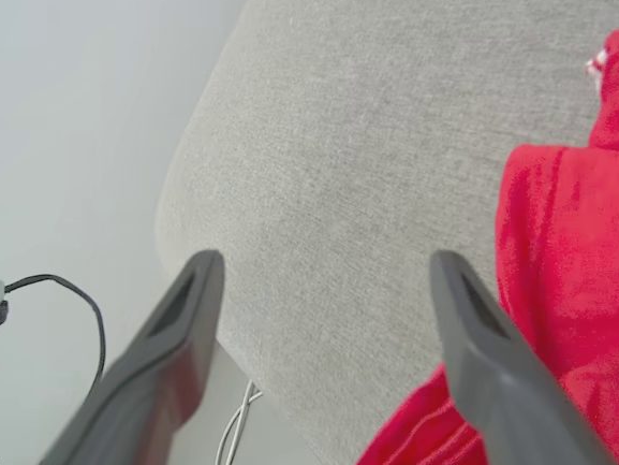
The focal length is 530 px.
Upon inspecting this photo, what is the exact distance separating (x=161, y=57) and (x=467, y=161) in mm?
602

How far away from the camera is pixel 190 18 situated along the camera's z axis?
2.350 ft

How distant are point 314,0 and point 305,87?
0.089m

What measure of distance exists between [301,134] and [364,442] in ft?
0.645

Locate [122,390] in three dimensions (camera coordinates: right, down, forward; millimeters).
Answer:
(-26, 22, 74)

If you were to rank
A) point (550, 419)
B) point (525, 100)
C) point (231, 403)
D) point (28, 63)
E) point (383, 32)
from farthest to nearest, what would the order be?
1. point (231, 403)
2. point (28, 63)
3. point (383, 32)
4. point (525, 100)
5. point (550, 419)

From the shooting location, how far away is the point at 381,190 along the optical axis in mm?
268

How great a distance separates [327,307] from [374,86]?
0.127 meters

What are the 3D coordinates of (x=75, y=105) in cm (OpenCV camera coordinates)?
(-31.0, -16.8, 70.2)

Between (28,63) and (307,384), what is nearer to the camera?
(307,384)

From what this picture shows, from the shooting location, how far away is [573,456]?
2.56 inches

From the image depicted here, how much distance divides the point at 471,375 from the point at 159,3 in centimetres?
73.7

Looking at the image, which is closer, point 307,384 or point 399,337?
point 399,337

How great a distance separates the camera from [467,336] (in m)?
0.085

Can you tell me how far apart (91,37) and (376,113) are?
539mm

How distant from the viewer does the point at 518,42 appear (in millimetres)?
227

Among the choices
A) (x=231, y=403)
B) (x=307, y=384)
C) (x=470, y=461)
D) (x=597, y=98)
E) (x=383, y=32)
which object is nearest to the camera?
(x=470, y=461)

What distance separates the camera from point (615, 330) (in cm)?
14.6

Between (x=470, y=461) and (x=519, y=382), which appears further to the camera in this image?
(x=470, y=461)

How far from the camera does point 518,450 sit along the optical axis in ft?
0.228

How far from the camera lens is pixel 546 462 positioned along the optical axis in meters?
0.066

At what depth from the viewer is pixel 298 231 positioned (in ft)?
1.049

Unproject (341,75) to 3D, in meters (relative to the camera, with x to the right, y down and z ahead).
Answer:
(0.020, -0.098, 0.332)
